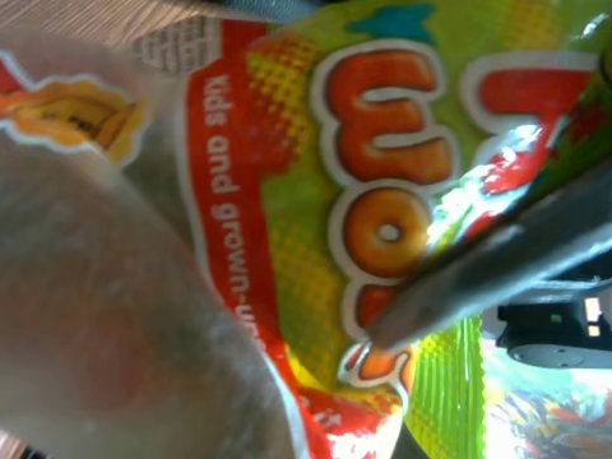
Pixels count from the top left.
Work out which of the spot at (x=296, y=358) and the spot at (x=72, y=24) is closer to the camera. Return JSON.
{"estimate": "spot at (x=296, y=358)"}

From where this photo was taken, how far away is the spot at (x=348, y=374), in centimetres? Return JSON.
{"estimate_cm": 7.3}

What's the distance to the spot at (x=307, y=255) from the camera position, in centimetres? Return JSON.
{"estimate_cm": 7.1}

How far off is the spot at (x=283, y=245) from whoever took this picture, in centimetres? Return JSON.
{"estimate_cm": 7.1}

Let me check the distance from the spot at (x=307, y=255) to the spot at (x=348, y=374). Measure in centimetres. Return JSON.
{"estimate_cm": 2.2}

